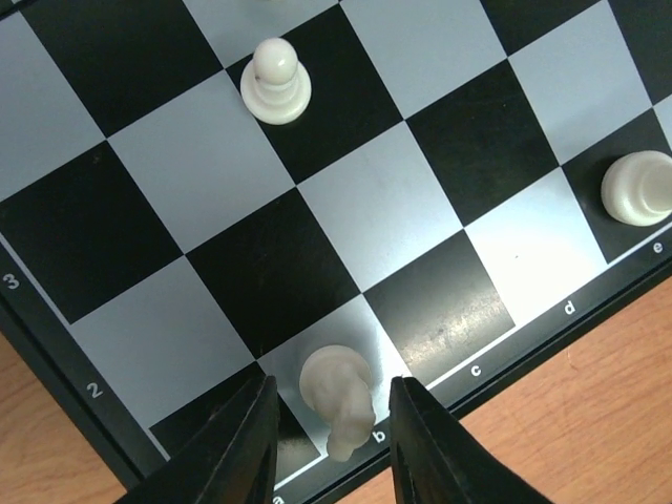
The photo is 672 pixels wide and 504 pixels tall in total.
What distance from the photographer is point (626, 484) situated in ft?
0.469

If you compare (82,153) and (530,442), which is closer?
(82,153)

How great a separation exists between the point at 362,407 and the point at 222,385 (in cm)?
4.1

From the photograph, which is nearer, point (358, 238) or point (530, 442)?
point (358, 238)

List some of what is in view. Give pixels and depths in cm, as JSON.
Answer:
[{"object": "board", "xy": [441, 135], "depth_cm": 10.4}]

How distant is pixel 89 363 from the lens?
98 millimetres

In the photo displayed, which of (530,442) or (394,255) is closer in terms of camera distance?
(394,255)

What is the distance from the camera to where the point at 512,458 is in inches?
5.33

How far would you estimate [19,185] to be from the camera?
3.62 inches

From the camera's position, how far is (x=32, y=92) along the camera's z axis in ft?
0.296

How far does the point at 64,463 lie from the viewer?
0.115 metres

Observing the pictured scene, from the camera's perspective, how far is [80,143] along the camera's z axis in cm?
9.3

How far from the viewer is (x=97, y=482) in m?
0.117

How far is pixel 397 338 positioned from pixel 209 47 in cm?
8.4

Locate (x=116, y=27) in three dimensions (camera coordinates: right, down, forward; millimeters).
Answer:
(-49, -51, 91)

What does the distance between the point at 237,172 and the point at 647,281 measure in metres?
0.118

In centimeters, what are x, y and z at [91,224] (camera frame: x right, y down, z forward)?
(-5.6, -0.7, 9.5)

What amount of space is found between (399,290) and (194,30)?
0.259 feet
